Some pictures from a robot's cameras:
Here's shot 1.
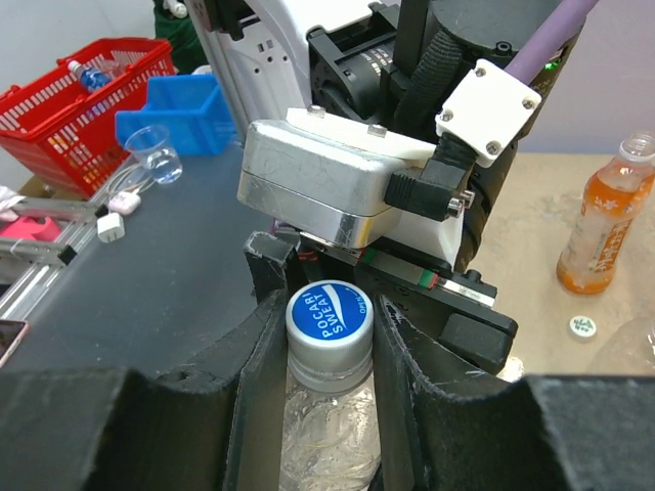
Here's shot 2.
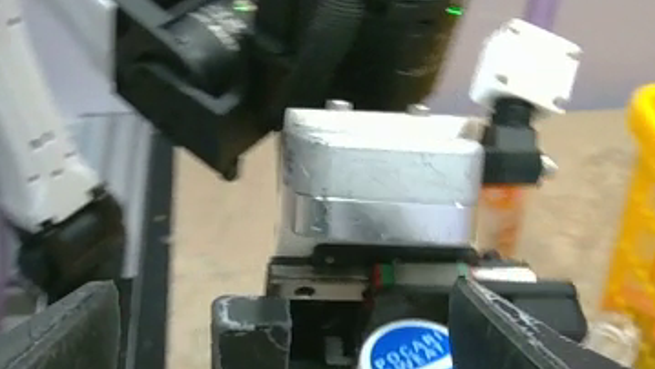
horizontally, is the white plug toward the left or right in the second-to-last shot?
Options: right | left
left
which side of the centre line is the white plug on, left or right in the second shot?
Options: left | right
right
